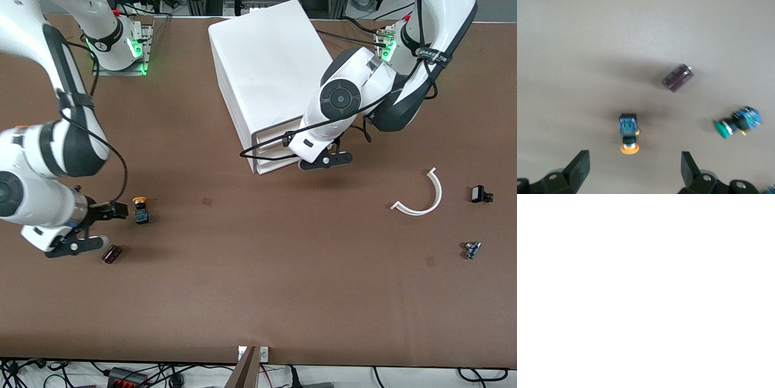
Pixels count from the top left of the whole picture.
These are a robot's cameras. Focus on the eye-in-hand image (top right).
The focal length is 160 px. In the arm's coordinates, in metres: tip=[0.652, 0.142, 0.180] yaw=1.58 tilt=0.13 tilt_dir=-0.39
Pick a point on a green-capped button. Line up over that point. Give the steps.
Green-capped button: pixel (736, 123)
Where the gripper would land: (645, 106)
Offset right in the picture ≈ 0.183 m
Offset up in the picture ≈ -0.029 m
Picture right, in the arm's axes = (cos(yaw), sin(yaw)) = (cos(1.58), sin(1.58)) = (-0.009, 1.000)
Picture up, in the arm's axes = (-sin(yaw), cos(yaw)) = (-1.000, -0.009)
Move = offset right * picture right + offset up * picture up = 0.183 * (-0.009, 1.000) + (-0.029) * (-1.000, -0.009) = (0.027, 0.183) m
Goal = tip + move = (0.652, 0.142) + (0.027, 0.183) = (0.679, 0.325) m
Length of the move = sqrt(0.027^2 + 0.183^2) = 0.185 m
Lined up before the move (within 0.02 m)? 0.185 >= 0.02, so no
